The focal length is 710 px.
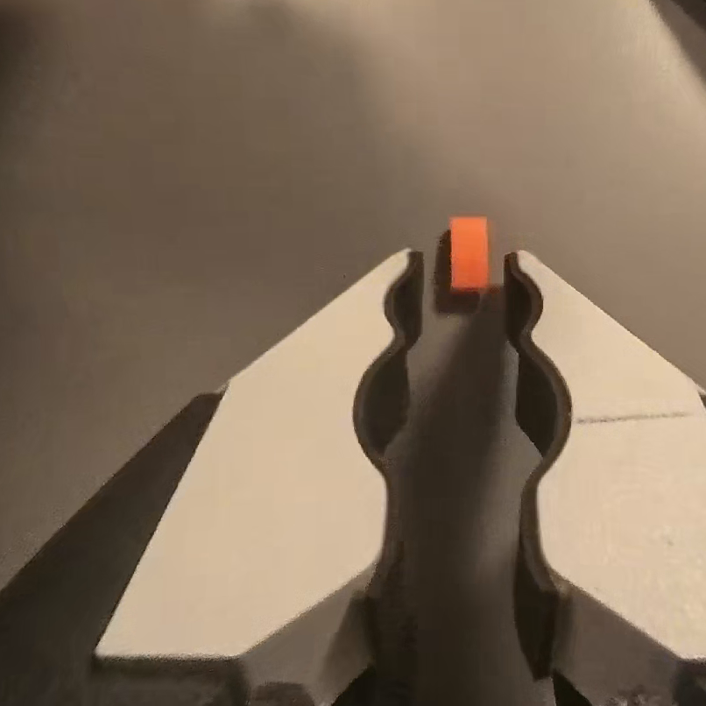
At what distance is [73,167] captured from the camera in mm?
172

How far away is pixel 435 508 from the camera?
0.148 metres

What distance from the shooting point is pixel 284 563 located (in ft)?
0.249

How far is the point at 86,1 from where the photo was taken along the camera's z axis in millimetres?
179

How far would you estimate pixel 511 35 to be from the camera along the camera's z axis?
0.164m

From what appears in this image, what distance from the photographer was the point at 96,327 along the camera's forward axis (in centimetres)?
16.4

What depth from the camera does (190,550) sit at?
0.260ft

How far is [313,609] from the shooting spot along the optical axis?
71 mm

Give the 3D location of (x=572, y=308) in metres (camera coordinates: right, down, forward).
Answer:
(0.036, -0.007, 0.109)

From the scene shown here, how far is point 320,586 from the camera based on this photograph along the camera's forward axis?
0.239ft
